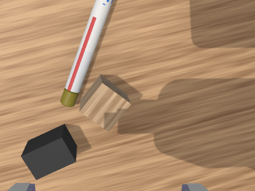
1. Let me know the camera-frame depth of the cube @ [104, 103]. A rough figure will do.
around 162 millimeters
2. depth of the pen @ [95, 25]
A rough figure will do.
around 160 millimeters
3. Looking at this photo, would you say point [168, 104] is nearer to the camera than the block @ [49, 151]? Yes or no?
no
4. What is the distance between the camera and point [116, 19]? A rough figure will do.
around 170 millimeters
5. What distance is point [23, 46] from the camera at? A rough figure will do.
around 167 millimeters
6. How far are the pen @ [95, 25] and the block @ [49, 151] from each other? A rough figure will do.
around 84 millimeters
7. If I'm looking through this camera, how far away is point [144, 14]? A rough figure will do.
around 172 millimeters
